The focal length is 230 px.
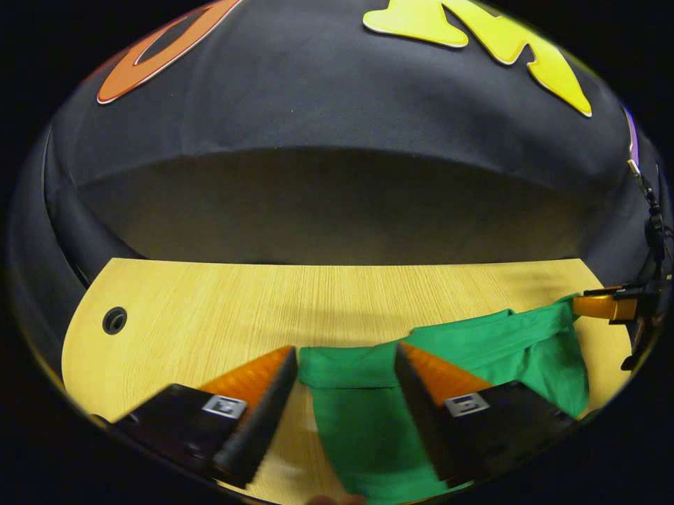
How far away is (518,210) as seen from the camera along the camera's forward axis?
9.31 inches

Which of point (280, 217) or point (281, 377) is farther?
point (280, 217)

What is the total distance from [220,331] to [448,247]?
0.334m

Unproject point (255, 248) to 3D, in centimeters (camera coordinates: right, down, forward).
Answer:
(-10.8, -0.6, 28.1)

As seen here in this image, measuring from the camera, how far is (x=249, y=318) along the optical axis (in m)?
0.263

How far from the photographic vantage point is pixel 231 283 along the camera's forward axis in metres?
0.307

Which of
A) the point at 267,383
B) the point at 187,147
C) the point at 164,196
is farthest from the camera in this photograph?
the point at 164,196

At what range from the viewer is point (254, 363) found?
113 millimetres

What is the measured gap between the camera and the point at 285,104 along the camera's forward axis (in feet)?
0.498

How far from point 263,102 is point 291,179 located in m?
0.093

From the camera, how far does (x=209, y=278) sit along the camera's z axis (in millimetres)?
308

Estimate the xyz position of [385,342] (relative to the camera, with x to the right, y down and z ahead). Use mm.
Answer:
(55, 120, 239)

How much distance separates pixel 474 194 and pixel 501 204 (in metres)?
0.054

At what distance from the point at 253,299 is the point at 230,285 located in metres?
0.051

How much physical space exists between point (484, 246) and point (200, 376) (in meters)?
0.438

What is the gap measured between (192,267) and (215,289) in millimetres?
76

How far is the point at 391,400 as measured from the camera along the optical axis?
6.51 inches

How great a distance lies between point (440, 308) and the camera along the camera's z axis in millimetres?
278

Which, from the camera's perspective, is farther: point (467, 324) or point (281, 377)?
point (467, 324)

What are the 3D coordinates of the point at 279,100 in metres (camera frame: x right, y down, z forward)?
(-0.053, -0.150, 0.148)

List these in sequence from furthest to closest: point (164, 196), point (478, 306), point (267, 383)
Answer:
point (478, 306) > point (164, 196) > point (267, 383)

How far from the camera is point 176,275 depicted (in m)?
0.306

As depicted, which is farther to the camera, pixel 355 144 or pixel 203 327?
pixel 203 327
